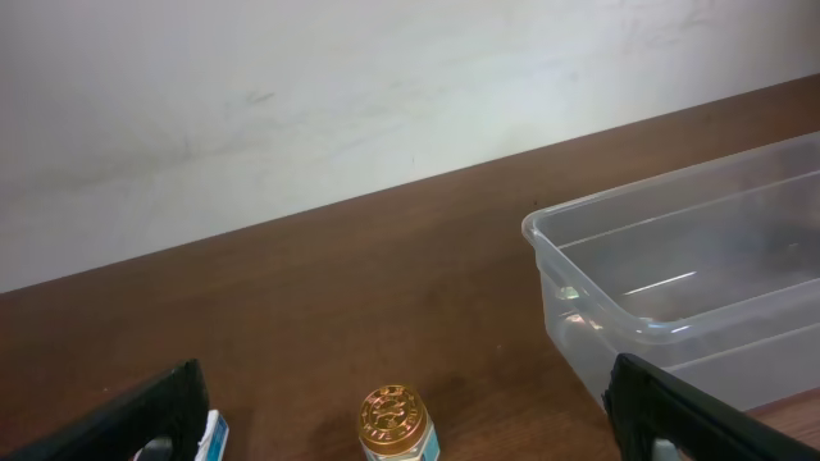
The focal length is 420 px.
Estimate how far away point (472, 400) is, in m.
0.29
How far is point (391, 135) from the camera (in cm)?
59.8
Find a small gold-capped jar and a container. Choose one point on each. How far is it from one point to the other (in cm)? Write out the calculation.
Small gold-capped jar: at (397, 433), depth ≈ 21.7 cm
Container: at (679, 255), depth ≈ 33.8 cm
Offset in the image plane ≈ 24.2 cm
Depth offset = 33.8 - 21.7 = 12.1 cm
Distance = sqrt(offset in the image plane^2 + depth offset^2) = sqrt(24.2^2 + 12.1^2) = 27.1 cm
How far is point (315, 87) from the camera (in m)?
0.55
